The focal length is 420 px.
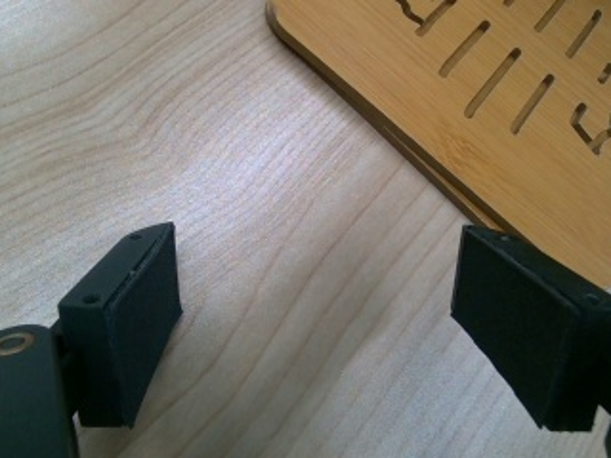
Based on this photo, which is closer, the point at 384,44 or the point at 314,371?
the point at 314,371

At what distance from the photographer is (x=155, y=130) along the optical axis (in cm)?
11.5

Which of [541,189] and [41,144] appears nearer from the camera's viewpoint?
[41,144]

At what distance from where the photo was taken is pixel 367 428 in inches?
4.17

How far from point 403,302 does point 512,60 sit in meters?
0.10

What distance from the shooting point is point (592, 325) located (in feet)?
0.21

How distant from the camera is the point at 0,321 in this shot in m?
0.09

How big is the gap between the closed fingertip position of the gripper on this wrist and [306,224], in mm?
10

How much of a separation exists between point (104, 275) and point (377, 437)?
0.08 m

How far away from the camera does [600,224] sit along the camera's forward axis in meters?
0.14

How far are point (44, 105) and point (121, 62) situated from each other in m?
0.03

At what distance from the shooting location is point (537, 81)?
15.0 cm

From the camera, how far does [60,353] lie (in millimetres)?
62

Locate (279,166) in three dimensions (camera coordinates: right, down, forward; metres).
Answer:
(-0.008, -0.018, 0.121)

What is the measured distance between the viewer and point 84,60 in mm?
116

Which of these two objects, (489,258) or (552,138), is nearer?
(489,258)

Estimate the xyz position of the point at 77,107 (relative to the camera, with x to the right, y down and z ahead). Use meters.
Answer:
(-0.063, -0.034, 0.111)

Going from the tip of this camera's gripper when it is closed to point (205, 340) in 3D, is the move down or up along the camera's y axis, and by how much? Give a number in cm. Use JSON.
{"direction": "down", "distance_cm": 2.0}

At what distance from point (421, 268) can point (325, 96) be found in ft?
0.20

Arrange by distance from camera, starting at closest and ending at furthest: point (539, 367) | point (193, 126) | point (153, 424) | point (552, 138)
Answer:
point (539, 367) → point (153, 424) → point (193, 126) → point (552, 138)

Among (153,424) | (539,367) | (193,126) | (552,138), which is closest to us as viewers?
(539,367)

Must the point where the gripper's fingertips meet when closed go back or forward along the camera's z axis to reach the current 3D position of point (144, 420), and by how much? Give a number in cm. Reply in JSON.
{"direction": "back", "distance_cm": 2.1}

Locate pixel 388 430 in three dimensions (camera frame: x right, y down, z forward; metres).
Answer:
(0.021, 0.052, 0.107)

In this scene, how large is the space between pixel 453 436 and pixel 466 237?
56mm

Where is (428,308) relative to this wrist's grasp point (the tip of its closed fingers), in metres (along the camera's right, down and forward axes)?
(0.032, 0.015, 0.006)

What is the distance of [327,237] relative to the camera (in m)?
0.12
